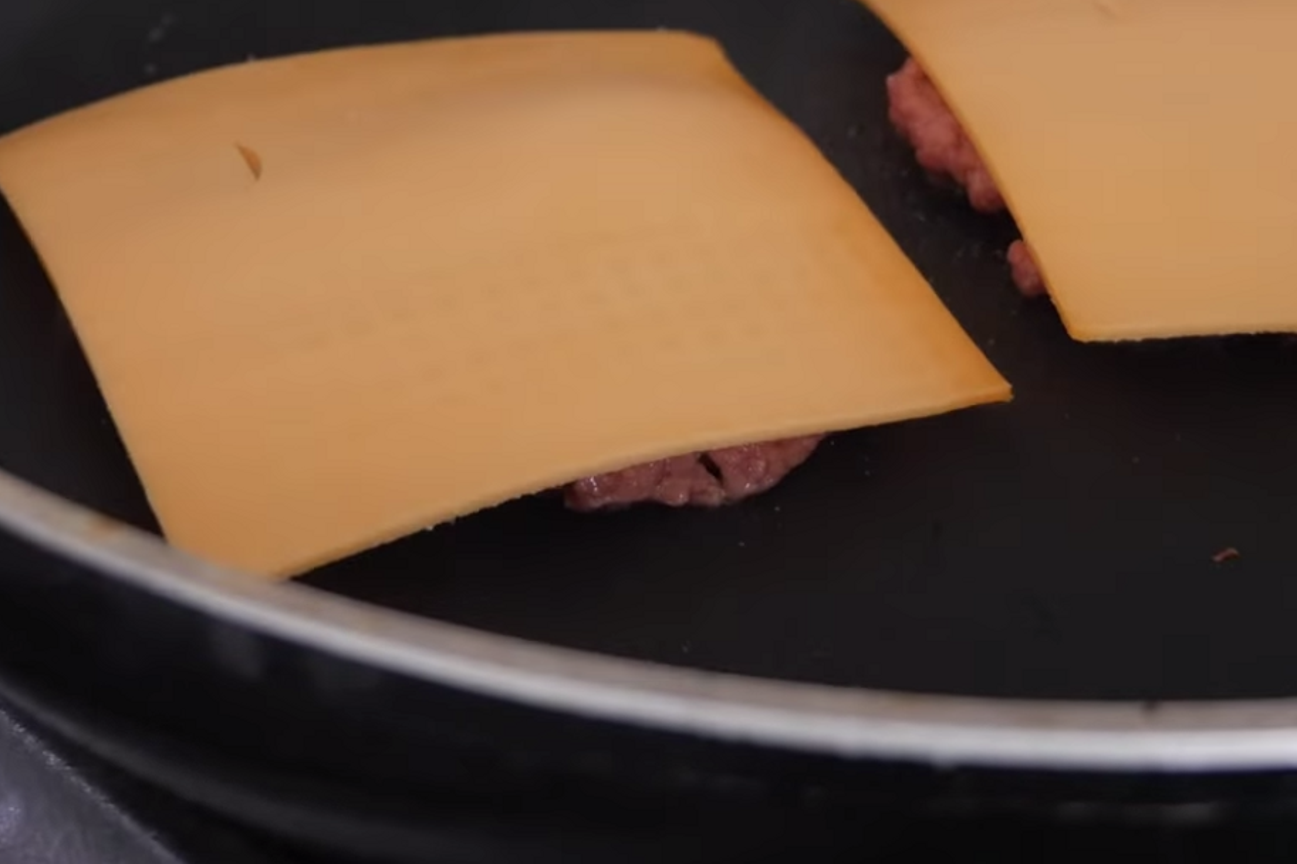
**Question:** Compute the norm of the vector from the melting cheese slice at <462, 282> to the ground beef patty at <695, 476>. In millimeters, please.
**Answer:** 32 mm

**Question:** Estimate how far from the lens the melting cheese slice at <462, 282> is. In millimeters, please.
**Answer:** 348 mm

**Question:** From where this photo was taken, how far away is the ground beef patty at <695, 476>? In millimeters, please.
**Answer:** 340 mm

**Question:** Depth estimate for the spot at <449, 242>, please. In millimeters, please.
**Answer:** 352 mm

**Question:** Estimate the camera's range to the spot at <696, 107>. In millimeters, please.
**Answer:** 375 mm

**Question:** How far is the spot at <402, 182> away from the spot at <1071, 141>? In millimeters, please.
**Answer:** 74 mm

